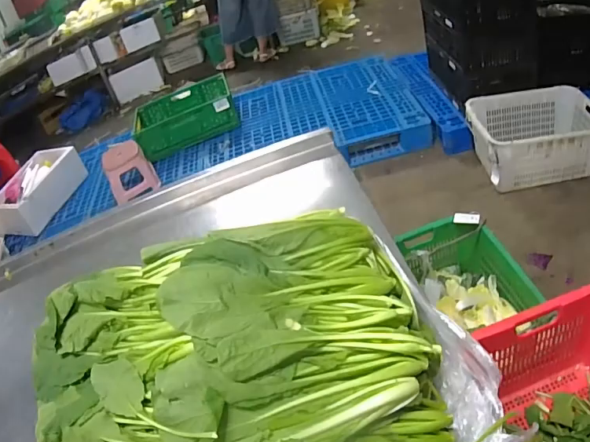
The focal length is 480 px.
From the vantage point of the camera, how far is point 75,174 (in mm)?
2750

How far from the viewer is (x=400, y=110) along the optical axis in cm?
252.2

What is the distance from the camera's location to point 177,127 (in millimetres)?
2699

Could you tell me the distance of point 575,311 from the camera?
933 millimetres

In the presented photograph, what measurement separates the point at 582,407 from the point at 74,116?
454.5 centimetres

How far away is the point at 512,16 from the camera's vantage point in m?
1.918

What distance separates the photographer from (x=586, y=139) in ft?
6.024

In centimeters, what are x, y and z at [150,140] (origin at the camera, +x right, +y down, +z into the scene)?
(-84.9, -47.5, 271.0)

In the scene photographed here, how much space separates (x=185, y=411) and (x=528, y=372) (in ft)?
2.949

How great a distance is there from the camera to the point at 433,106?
2500mm

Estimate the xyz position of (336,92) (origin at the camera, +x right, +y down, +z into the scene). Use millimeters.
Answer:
(235, -773, 2814)

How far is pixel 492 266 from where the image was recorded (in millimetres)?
1518

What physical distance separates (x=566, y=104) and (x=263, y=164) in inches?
68.49

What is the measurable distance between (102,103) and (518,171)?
376.0 centimetres

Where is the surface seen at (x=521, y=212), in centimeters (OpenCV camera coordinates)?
(97.3, -4.9, 192.3)

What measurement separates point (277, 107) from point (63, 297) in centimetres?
232.4

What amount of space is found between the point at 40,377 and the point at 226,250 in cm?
36.1

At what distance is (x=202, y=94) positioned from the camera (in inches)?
118.66
